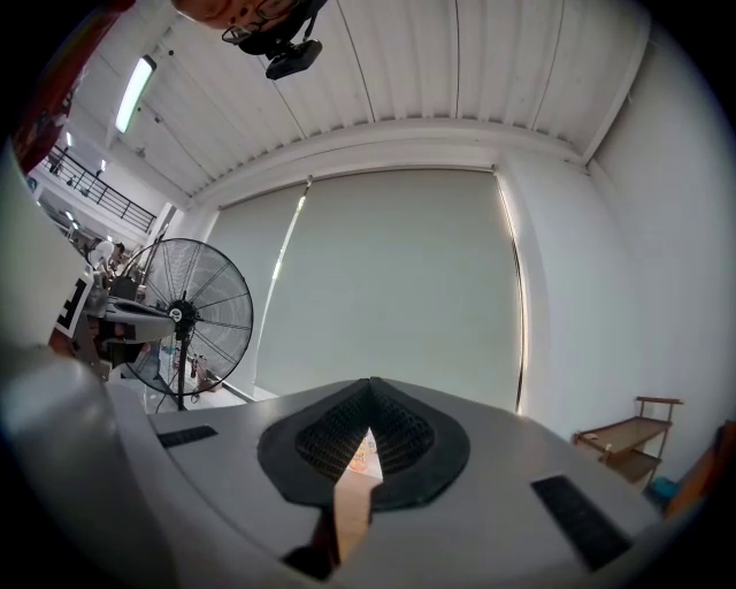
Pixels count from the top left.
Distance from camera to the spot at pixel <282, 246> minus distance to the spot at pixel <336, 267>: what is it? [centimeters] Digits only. 19.8
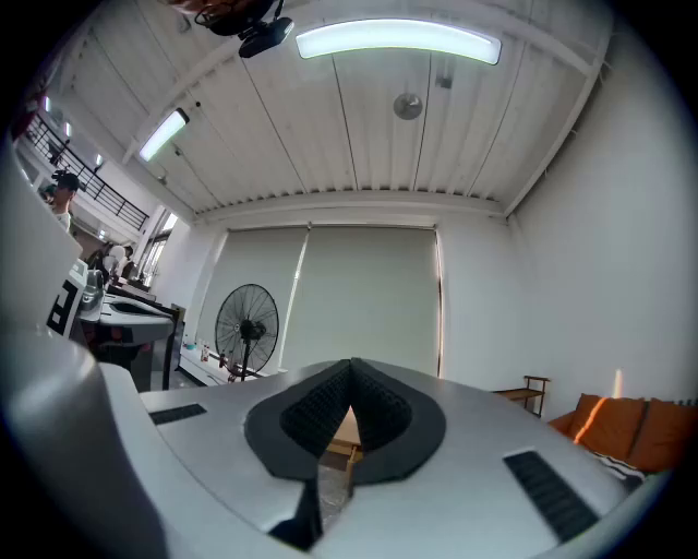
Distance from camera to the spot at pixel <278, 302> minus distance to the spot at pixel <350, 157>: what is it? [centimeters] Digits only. 35.1
